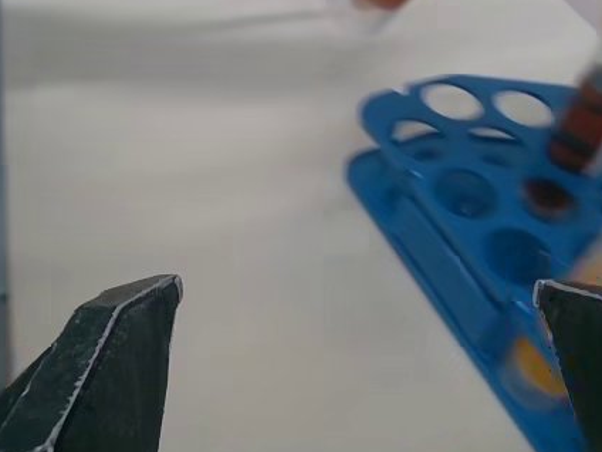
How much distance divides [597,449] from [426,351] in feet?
0.533

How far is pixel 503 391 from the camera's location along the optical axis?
0.225m

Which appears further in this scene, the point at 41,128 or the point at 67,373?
the point at 41,128

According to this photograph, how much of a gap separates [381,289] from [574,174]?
10.0 cm

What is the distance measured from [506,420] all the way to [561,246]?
0.074 m

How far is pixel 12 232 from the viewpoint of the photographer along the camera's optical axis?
0.851 feet

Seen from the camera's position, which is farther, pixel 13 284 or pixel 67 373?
pixel 13 284

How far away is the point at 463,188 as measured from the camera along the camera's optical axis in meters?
0.244

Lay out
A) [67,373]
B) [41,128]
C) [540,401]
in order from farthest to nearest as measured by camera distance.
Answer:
[41,128] > [540,401] > [67,373]

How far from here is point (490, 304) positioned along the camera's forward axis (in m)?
0.214

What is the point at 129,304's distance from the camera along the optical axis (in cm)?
8.1

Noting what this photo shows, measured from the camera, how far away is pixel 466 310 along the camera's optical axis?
0.229 metres

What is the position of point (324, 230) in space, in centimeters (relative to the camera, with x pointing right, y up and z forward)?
(1.2, -0.2, 27.3)

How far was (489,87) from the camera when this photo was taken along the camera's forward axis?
27.7 centimetres

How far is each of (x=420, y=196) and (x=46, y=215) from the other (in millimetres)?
174

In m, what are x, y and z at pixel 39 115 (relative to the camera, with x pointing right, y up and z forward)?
(-0.142, 0.060, 0.306)

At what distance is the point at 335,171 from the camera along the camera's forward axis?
0.296 m

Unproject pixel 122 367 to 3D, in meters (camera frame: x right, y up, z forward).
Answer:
(-0.023, -0.018, 0.073)

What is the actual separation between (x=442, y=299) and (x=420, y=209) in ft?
0.131

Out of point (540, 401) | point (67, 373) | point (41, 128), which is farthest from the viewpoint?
point (41, 128)

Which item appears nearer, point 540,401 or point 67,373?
point 67,373

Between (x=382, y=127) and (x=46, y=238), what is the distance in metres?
0.162

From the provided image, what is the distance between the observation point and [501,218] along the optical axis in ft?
0.754
